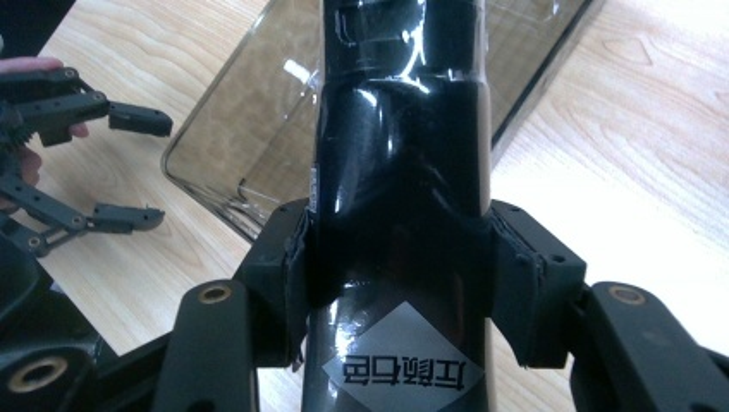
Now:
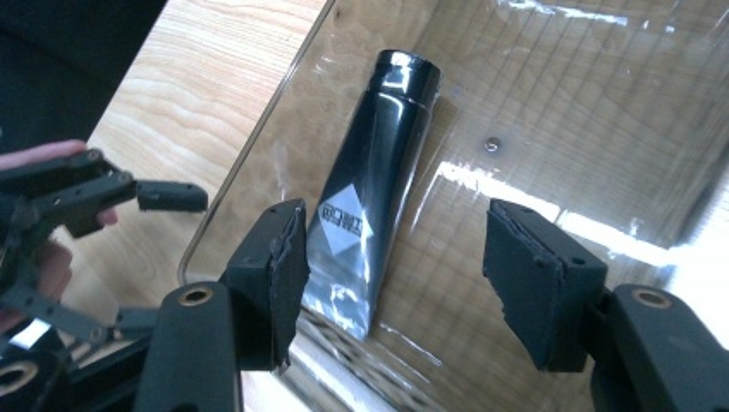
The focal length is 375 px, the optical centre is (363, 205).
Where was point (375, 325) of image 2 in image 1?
hidden
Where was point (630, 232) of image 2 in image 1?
hidden
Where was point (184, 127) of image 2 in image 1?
[148, 54]
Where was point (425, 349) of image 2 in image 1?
hidden
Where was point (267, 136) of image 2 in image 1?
[236, 71]
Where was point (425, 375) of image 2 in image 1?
hidden
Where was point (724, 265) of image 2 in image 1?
[533, 193]
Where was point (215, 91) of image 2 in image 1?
[180, 25]
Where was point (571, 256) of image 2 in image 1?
on the gripper
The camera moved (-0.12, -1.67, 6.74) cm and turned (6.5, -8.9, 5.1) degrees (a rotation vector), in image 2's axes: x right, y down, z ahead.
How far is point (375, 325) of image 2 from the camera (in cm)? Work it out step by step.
Same point in image 1: hidden, so can't triangulate
Depth by eye: about 20.1 cm
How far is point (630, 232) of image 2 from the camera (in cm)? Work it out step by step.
Same point in image 1: hidden, so can't triangulate
Depth by eye: about 16.3 cm
